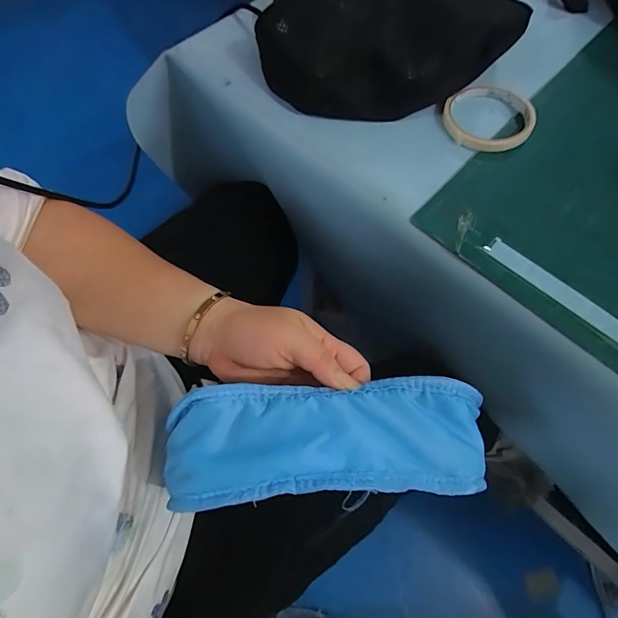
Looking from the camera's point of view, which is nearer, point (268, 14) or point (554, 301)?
point (554, 301)

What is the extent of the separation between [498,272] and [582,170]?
0.477ft

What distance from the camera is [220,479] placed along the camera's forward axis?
0.239 m

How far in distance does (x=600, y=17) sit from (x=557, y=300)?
421 mm

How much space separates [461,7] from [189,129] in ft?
1.114

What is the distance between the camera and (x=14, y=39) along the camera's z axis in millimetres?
1684

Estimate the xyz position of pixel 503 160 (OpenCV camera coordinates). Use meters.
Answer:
(0.190, -0.145, 0.383)

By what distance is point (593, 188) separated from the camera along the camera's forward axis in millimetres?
362

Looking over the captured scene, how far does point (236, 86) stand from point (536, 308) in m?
0.361

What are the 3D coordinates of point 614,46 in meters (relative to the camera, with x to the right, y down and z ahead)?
(0.355, -0.305, 0.454)

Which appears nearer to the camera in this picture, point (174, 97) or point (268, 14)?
point (268, 14)

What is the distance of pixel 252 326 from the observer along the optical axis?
0.270m

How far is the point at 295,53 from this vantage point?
370mm

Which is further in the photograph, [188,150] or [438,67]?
[188,150]

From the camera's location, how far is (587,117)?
39.6cm

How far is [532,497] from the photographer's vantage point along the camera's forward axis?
2.721 feet

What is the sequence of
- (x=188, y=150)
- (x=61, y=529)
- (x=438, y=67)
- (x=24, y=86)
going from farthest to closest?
1. (x=24, y=86)
2. (x=188, y=150)
3. (x=438, y=67)
4. (x=61, y=529)

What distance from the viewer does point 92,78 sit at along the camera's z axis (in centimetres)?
178.5

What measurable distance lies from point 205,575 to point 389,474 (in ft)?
0.892

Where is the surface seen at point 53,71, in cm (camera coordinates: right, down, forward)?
(-115.2, -107.0, 176.4)

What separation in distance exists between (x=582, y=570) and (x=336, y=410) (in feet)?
3.563

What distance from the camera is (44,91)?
1784mm

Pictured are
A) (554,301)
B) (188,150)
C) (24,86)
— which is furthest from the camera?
(24,86)
